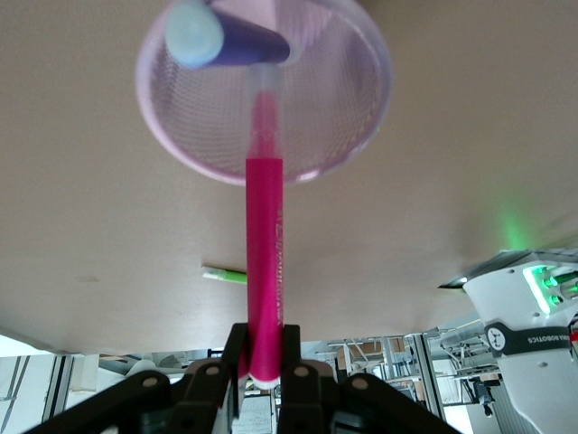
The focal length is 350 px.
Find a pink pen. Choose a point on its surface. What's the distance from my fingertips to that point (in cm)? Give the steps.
Where the fingertips would meet: at (268, 345), depth ≈ 16.4 cm
Pink pen: at (264, 162), depth ≈ 13.8 cm
Ahead = object depth − fingertip depth = 13.8 − 16.4 = -2.6 cm
Right of the fingertips ≈ 0.0 cm
Down from the fingertips ≈ -8.2 cm
Distance = √(ahead² + right² + down²) = √((-2.6)² + 0.0² + (-8.2)²) = 8.6 cm
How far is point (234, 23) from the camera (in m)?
0.10
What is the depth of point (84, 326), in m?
0.76
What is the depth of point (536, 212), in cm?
44.0
